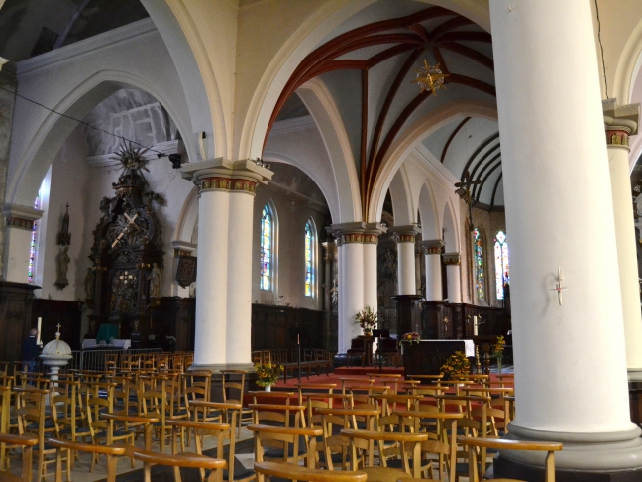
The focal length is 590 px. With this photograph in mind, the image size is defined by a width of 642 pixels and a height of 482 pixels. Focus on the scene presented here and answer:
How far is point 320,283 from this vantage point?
27.8 metres

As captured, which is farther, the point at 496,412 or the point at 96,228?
the point at 96,228

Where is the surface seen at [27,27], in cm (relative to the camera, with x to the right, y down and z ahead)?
(-783, -569, 1576)

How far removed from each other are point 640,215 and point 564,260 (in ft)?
66.9

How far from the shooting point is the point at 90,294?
20313mm

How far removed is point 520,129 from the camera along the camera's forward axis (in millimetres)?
4347

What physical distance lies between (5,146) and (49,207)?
449 centimetres

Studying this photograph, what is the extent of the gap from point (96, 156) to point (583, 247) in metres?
20.0

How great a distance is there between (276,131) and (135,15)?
515 cm

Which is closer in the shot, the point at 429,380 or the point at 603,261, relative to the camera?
the point at 603,261

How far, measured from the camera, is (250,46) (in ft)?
37.3

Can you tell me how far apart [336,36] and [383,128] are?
194 inches

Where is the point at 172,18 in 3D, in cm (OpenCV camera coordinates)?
(-259, -390, 1032)

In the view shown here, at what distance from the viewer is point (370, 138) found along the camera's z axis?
16.6m

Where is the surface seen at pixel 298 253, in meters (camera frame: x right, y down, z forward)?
(-1.00, 0.56, 26.53)

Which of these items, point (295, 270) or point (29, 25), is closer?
point (29, 25)

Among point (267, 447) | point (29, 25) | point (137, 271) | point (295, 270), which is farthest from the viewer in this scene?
point (295, 270)

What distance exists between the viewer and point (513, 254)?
4301 mm

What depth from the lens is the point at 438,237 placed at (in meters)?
21.7

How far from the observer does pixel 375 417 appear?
5770mm

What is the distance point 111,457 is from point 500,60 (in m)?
3.87

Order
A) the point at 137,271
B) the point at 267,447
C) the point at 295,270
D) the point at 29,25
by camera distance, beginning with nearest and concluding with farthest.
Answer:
1. the point at 267,447
2. the point at 29,25
3. the point at 137,271
4. the point at 295,270

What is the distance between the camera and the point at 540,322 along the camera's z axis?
402 centimetres
